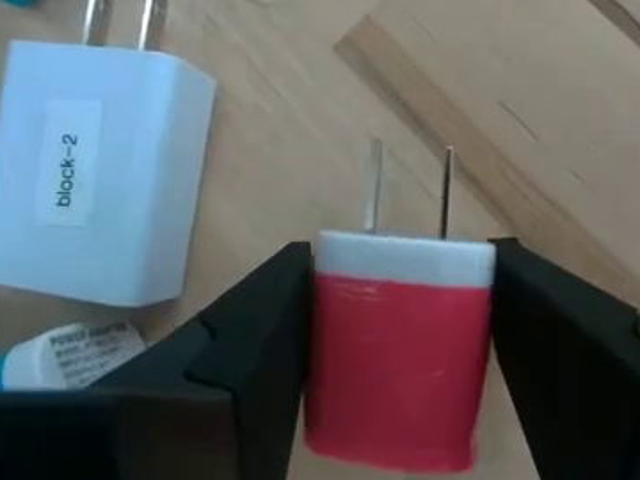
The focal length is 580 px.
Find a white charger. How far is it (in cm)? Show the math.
Position in the image: (100, 141)
Edges: (73, 298), (115, 47)
Size in pixels = sqrt((115 - 73)^2 + (298 - 47)^2) = 254 px
Physical size: about 4.5 cm
Depth = focal length * physical size / size in pixels = 580 * 4.5 / 254 = 10.3 cm
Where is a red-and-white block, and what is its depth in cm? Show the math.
Position in the image: (400, 326)
Edges: (312, 346), (486, 360)
Size in pixels = sqrt((486 - 312)^2 + (360 - 346)^2) = 175 px
Physical size: about 2.7 cm
Depth = focal length * physical size / size in pixels = 580 * 2.7 / 175 = 8.9 cm
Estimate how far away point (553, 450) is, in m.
0.079
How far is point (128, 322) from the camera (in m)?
0.122
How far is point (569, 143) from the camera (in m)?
0.113
